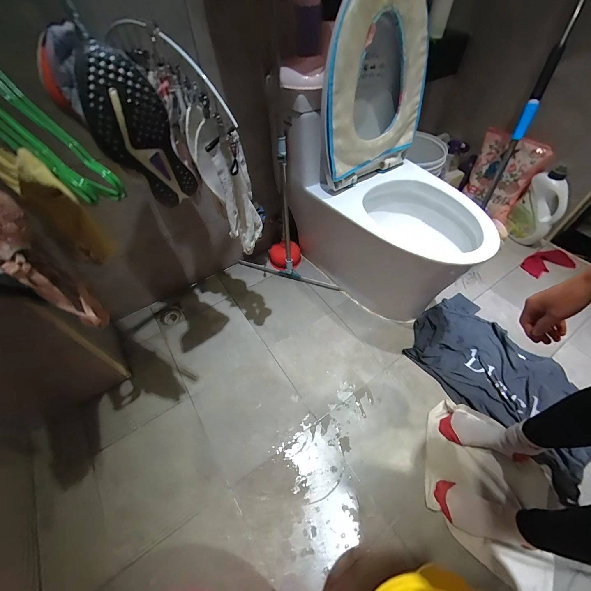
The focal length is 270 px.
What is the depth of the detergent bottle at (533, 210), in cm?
119.3
